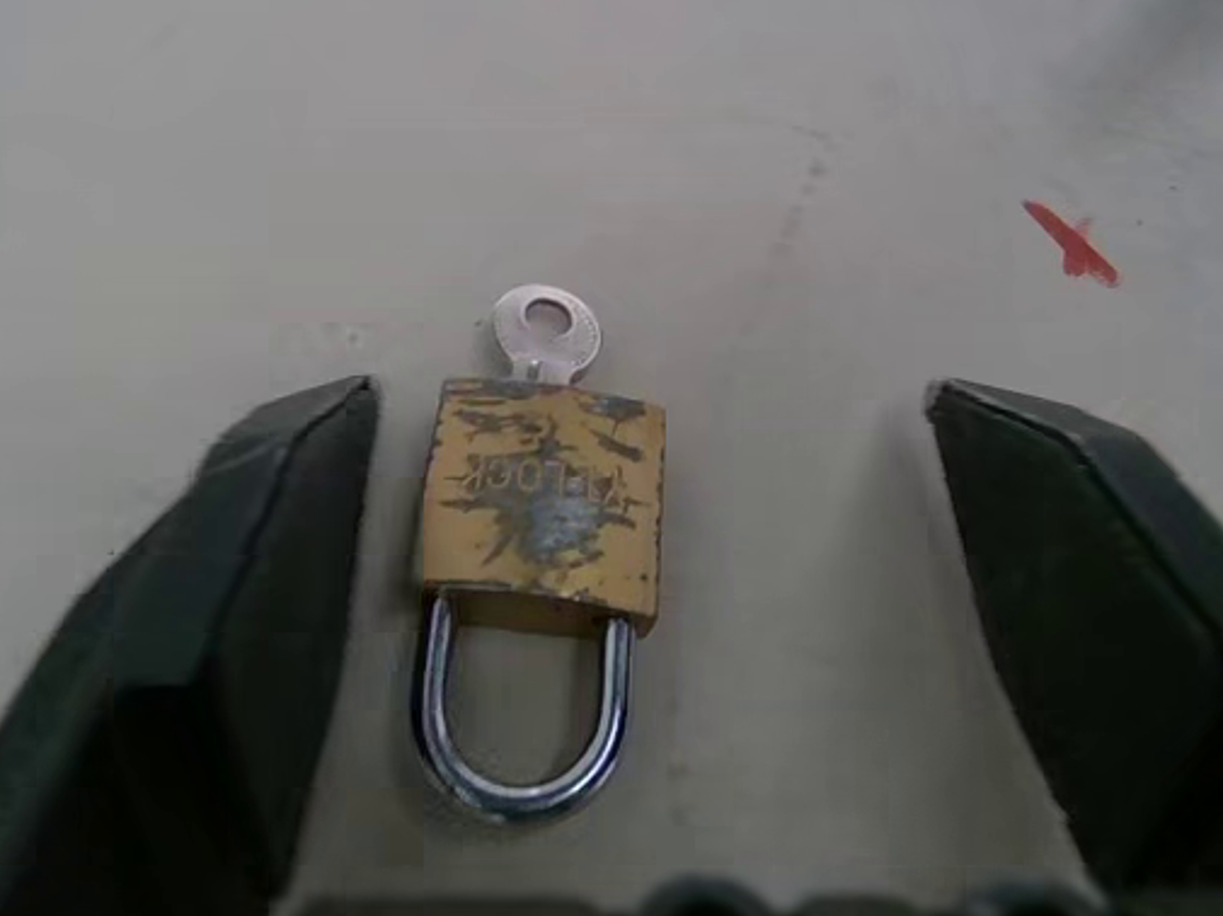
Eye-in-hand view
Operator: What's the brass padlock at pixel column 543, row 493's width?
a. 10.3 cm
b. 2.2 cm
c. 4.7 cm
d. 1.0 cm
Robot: b
